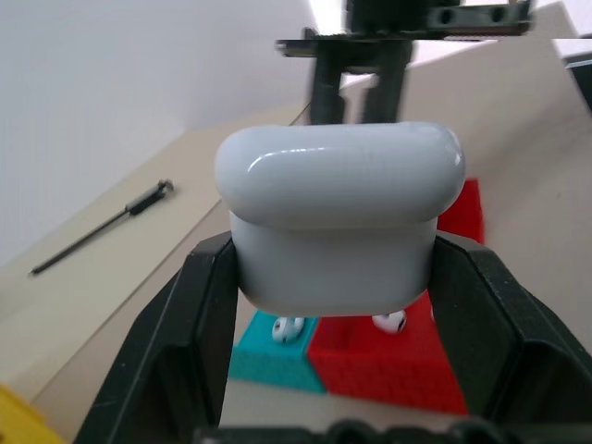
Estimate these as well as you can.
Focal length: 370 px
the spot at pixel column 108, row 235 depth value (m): 0.507
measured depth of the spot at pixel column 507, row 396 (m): 0.065
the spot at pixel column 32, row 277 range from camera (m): 0.484
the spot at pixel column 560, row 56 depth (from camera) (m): 0.436
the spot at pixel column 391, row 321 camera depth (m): 0.194
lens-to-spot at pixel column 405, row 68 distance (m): 0.153
